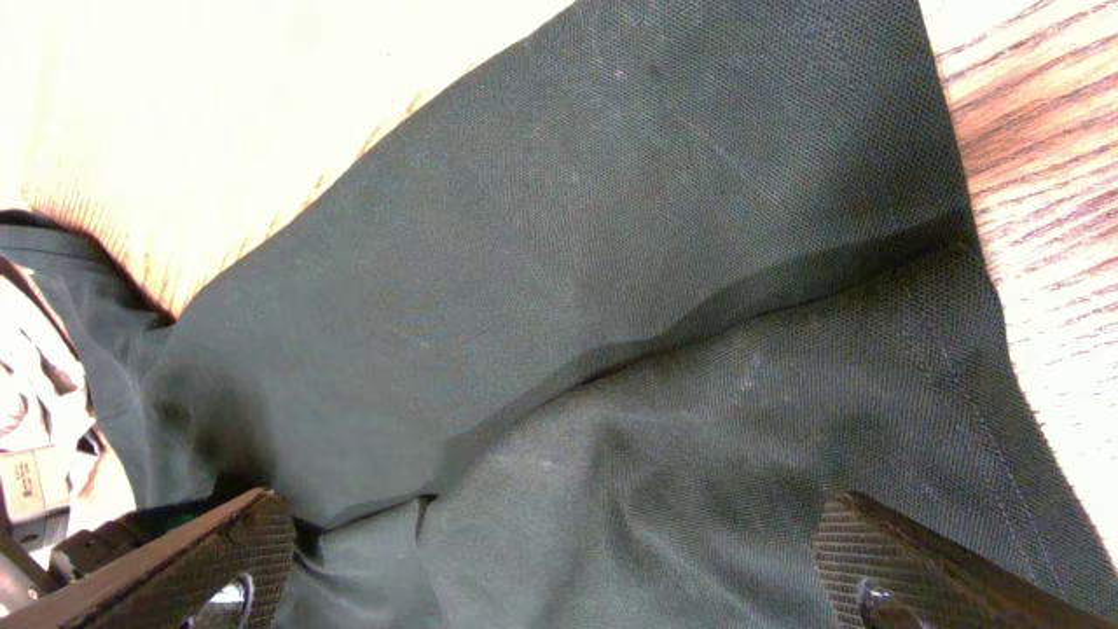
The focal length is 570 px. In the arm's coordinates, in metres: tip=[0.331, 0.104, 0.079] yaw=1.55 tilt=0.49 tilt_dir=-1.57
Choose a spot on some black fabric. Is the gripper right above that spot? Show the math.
Black fabric: at (615, 325)
Where the gripper would land: (697, 319)
Error right in the image ≈ -0.026 m
Error up in the image ≈ -0.010 m
Image right, in the arm's axes = (cos(yaw), sin(yaw)) = (cos(1.55), sin(1.55)) = (0.021, 1.000)
Image up, in the arm's axes = (-sin(yaw), cos(yaw)) = (-1.000, 0.021)
Move = error right × image right + error up × image up = -0.026 × (0.021, 1.000) + (-0.010) × (-1.000, 0.021) = (0.009, -0.026) m
Target = tip + move = (0.331, 0.104) + (0.009, -0.026) = (0.340, 0.078) m
Distance to move = √(0.009² + (-0.026)²) = 0.028 m
Lined up (within 0.02 m)? 0.028 ≥ 0.02, so no
